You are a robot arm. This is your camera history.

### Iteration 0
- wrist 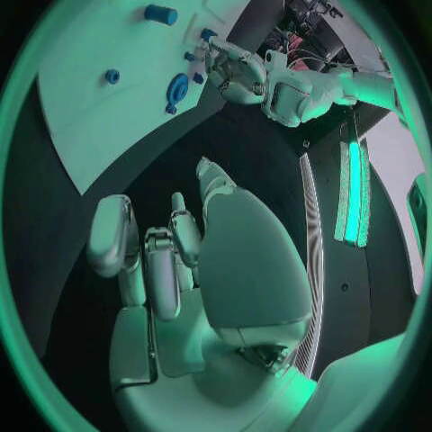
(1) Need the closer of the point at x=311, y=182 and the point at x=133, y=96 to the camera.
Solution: the point at x=133, y=96
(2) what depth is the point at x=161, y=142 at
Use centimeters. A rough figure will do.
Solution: 33 cm
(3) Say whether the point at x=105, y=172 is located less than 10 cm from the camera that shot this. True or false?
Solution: false
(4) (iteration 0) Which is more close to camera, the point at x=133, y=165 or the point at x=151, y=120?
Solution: the point at x=151, y=120

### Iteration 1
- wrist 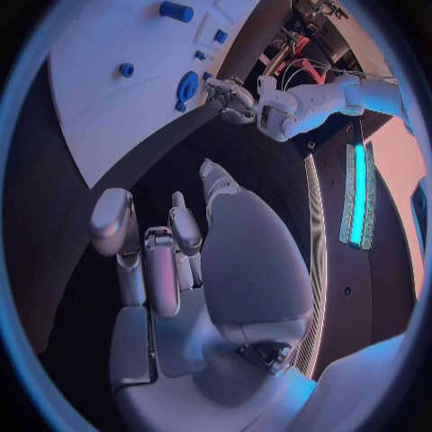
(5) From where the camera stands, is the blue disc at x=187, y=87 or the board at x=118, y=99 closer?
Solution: the board
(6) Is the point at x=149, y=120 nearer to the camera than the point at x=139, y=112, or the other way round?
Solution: the point at x=139, y=112
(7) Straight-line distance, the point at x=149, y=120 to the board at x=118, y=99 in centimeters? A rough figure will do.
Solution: 9 cm
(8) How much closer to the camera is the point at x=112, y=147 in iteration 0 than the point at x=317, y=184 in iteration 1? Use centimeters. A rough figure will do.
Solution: 147 cm

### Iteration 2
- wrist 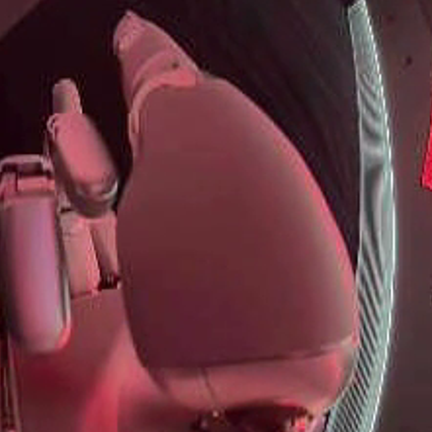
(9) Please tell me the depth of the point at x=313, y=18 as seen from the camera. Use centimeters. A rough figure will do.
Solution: 161 cm
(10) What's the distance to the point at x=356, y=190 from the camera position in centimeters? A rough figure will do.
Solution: 168 cm
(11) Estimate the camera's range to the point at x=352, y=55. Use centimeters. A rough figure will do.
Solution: 203 cm
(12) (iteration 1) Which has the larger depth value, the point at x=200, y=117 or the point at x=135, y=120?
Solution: the point at x=200, y=117
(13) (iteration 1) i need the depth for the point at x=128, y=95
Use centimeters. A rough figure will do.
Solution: 11 cm
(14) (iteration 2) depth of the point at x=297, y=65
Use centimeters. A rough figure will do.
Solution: 136 cm
